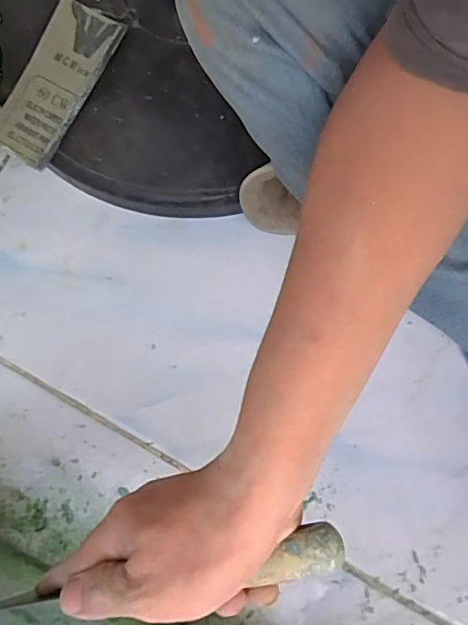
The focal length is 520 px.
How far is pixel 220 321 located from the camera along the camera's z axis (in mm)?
419

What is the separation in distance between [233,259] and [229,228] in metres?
0.027

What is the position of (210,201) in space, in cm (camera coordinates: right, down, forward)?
(-1.9, -9.1, 40.9)

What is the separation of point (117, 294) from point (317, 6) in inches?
10.25

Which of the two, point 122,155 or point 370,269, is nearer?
point 370,269

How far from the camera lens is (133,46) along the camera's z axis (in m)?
0.394

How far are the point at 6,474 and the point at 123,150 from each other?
0.265 m

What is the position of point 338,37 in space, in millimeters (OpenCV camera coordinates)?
(54, -141, 253)

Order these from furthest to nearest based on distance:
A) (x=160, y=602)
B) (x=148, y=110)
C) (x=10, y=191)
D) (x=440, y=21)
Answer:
(x=10, y=191)
(x=148, y=110)
(x=160, y=602)
(x=440, y=21)

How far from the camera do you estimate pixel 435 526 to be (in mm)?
401

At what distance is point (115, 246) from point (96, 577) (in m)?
0.244

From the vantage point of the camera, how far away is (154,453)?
0.405 meters

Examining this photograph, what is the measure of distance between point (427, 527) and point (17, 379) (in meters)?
0.323

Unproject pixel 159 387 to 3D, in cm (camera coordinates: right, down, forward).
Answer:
(-5.9, 5.7, 41.2)

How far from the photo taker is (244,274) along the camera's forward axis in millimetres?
426

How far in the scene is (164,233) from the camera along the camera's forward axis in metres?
0.428

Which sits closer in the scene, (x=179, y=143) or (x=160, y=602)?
(x=160, y=602)

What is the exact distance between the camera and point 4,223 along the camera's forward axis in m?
0.426

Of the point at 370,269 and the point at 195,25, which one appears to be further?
the point at 195,25

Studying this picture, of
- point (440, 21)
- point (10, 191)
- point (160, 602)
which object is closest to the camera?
point (440, 21)

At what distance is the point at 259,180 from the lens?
36.6 cm

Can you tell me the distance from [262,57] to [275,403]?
0.567ft

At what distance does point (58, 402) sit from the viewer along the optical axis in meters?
0.409
